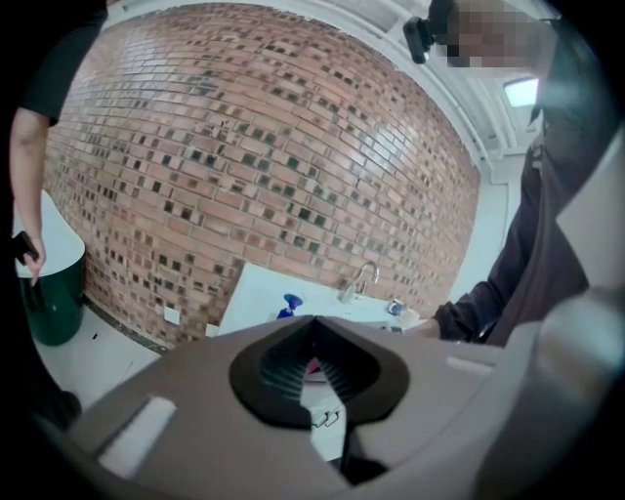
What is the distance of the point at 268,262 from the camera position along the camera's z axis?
24.96 inches

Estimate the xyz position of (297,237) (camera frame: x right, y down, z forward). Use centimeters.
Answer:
(-7.6, -3.8, 64.7)

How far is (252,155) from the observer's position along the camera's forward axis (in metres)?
0.522

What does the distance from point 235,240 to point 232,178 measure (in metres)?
0.259

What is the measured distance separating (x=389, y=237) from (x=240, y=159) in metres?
0.833

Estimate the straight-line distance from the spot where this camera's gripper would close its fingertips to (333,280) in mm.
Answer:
654

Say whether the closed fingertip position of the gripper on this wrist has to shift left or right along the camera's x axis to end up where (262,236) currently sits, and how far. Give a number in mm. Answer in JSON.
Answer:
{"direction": "left", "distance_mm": 230}

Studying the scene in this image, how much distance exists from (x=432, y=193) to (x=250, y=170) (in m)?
1.114

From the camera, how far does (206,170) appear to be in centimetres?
48.4

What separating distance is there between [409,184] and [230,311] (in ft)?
3.434

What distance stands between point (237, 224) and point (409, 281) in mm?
1110

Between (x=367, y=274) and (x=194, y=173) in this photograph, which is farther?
(x=367, y=274)

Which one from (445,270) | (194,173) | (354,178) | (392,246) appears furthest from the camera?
(445,270)

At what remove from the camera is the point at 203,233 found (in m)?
0.534

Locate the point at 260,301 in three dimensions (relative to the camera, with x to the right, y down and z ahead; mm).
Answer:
(-186, 189, 472)

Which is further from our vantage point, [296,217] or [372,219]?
[372,219]

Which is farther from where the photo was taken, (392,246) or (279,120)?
(392,246)

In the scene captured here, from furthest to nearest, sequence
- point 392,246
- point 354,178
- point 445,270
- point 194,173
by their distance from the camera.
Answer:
point 445,270
point 392,246
point 354,178
point 194,173

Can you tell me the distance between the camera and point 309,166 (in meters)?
0.593

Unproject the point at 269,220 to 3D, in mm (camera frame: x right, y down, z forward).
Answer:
(-191, -110, 598)

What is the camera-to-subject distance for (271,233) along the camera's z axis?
2.011 feet

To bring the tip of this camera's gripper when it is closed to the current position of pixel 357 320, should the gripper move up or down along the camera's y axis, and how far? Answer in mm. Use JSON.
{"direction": "down", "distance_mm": 300}

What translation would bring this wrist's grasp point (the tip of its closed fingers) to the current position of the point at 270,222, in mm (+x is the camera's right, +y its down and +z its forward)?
(-195, -155, 490)

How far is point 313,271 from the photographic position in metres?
0.705

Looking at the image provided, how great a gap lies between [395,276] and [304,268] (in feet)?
1.973

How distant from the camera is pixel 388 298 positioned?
2.944 feet

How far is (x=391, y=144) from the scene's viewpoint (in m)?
0.673
